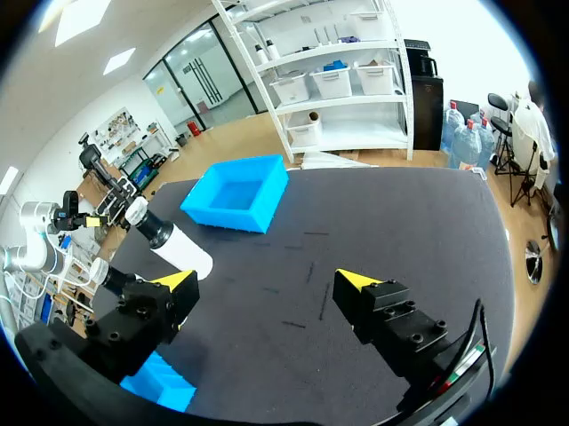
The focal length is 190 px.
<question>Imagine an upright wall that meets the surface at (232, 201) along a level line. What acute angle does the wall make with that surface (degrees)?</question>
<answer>88</answer>
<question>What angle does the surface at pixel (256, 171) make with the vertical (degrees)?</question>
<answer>7</answer>
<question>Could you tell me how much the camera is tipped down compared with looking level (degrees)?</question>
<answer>46</answer>
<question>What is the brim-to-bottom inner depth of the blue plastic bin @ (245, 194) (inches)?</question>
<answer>2.6</answer>
